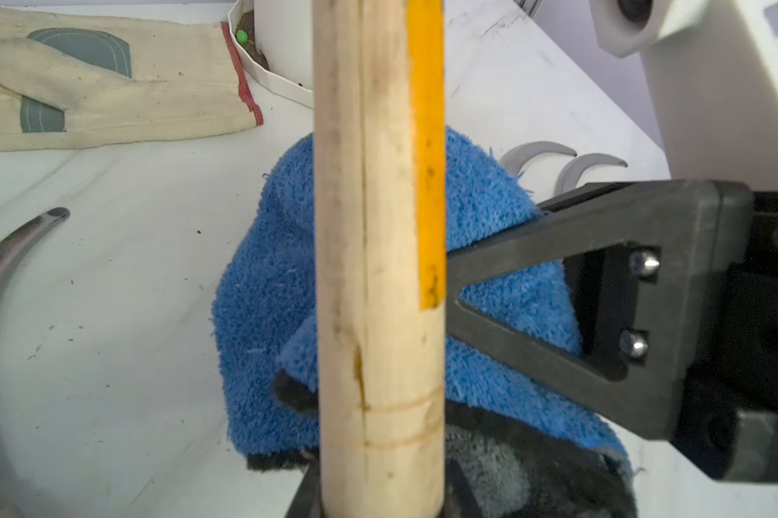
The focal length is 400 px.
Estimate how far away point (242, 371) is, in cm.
13.0
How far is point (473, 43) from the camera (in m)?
0.525
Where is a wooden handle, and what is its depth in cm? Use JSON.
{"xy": [380, 97], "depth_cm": 5.9}
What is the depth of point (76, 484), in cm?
18.8
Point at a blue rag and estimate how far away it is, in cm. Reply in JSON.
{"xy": [264, 298], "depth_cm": 13.3}
